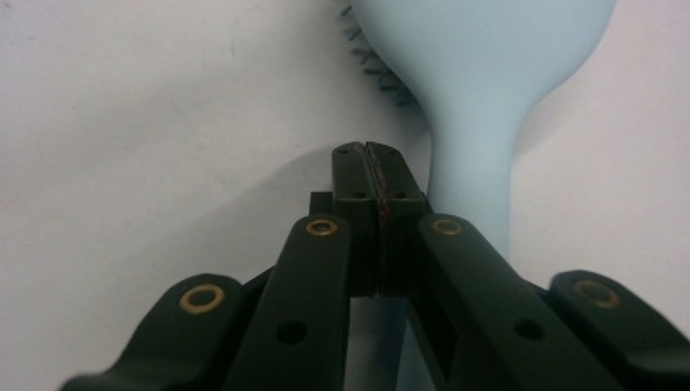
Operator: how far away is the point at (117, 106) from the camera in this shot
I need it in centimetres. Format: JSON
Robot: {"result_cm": 10.5}
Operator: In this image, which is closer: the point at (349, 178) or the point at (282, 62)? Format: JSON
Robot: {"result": "point at (349, 178)"}
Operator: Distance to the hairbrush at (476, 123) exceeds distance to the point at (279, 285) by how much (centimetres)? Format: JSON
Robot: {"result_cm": 2.4}
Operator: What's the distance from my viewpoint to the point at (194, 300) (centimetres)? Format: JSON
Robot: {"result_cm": 6.0}
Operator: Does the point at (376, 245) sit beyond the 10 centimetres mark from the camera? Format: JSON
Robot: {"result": false}
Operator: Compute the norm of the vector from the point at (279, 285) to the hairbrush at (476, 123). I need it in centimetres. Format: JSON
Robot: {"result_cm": 5.9}
